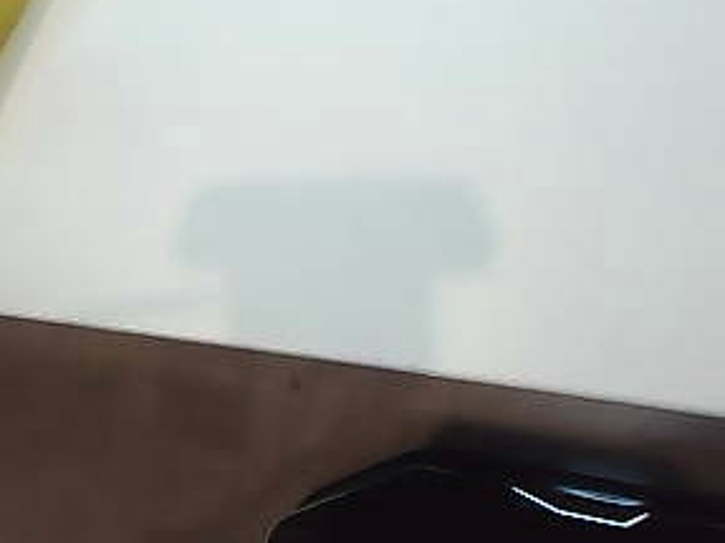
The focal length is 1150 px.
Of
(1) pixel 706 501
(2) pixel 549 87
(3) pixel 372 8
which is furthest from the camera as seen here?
(1) pixel 706 501

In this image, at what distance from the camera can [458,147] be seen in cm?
32.4

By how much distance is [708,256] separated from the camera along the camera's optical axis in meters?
0.293

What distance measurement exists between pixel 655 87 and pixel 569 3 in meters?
0.033

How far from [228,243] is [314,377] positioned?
2.825 ft

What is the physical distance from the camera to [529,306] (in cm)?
31.2

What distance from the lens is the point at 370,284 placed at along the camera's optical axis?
0.333 meters

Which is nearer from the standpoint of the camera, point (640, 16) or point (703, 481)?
point (640, 16)

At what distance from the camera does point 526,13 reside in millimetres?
318

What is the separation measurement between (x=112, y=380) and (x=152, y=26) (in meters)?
0.993

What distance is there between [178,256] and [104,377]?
3.287 ft

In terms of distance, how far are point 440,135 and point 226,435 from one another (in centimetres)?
96.4

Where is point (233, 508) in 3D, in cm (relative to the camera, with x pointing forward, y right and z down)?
(124.1, -13.8, 25.3)

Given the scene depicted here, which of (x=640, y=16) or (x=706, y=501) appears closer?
(x=640, y=16)

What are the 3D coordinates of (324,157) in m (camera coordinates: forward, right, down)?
(0.342, -0.011, -0.034)

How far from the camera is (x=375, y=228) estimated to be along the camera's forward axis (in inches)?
13.11

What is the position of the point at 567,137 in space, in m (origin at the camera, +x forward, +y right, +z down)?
(0.310, 0.053, -0.036)

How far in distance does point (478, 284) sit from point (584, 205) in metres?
0.035

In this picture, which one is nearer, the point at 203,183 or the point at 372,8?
the point at 372,8

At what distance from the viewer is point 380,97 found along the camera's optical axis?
336mm

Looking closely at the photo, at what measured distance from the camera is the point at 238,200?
0.355 metres

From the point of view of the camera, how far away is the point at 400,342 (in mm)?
327

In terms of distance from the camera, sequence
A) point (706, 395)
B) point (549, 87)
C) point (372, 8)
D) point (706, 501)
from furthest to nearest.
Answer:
point (706, 501) → point (372, 8) → point (549, 87) → point (706, 395)
